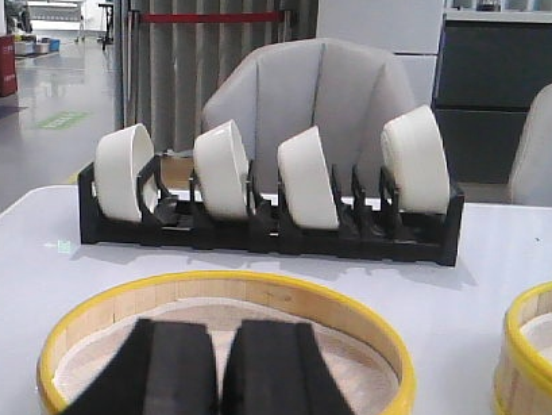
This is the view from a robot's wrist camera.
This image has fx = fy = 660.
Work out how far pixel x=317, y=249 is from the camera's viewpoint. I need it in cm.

The estimated depth of pixel x=317, y=249 from the camera is 71.6 cm.

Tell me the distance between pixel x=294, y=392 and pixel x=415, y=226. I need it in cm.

The estimated distance from pixel x=415, y=226 to pixel x=294, y=392 is 65.9 cm.

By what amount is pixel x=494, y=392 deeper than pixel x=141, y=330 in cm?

The difference in camera distance, pixel x=494, y=392 minus pixel x=141, y=330, is 35.5 cm.

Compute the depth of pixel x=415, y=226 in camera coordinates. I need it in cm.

The camera sees pixel x=415, y=226 at a depth of 73.6 cm.

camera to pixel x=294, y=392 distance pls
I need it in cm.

The z-distance from the camera to pixel x=294, y=392 is 9.4 cm.

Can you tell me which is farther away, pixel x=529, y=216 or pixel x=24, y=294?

Checking pixel x=529, y=216 against pixel x=24, y=294, the farther from the camera turns out to be pixel x=529, y=216.

